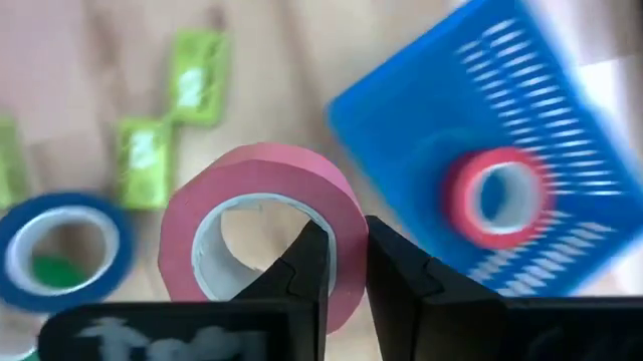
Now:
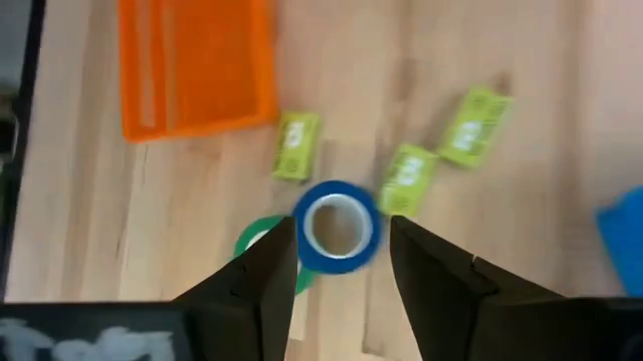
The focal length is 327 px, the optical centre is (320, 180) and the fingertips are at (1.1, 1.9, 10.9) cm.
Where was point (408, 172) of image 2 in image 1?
[140, 152]
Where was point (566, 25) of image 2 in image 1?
out of view
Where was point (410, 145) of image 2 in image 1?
[132, 119]
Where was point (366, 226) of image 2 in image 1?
[109, 234]
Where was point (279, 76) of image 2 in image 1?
out of view
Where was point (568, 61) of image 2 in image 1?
out of view
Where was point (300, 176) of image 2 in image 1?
[6, 202]
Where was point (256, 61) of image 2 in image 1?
out of view
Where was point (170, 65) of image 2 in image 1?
out of view
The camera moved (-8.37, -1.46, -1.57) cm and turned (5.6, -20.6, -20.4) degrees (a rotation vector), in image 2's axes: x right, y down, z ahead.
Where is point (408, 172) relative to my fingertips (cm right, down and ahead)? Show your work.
In image 1: (140, 152)
Lens distortion: small
With the camera's turn undone = (140, 152) rotated by (-5.6, 20.6, 20.4) degrees = (284, 151)
Parallax in x = 284 - 408 = -124 px
Pixels from centre = 284 - 320 = -36 px
Depth = (focal length * move right - pixels from centre * move ahead) / parallax = (327 * (-8.37) - (-36) * (-1.57)) / (-124) = (-2736.99 - 56.52) / (-124) = -2793.51 / (-124) = 22.5 cm
Right of the camera = (x - centre x) * depth / focal length = (408 - 320) * 22.5 / 327 = 6.1 cm
Down from the camera = (y - centre y) * depth / focal length = (172 - 180) * 22.5 / 327 = -0.6 cm
Offset = (right, down, depth) - fingertips = (6.1, -0.6, 22.5) - (1.1, 1.9, 10.9) = (5.0, -2.5, 11.6) cm
Between the fingers? no
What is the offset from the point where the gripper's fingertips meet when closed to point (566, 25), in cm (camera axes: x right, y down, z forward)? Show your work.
In image 1: out of view, so can't triangulate
Depth by eye ~ 21.9 cm
Right of the camera ~ 16.7 cm
Down from the camera ~ -10.5 cm
Offset = (right, down, depth) - fingertips = (16.7, -10.5, 21.9) - (1.1, 1.9, 10.9) = (15.6, -12.4, 11.0) cm
Between the fingers? no
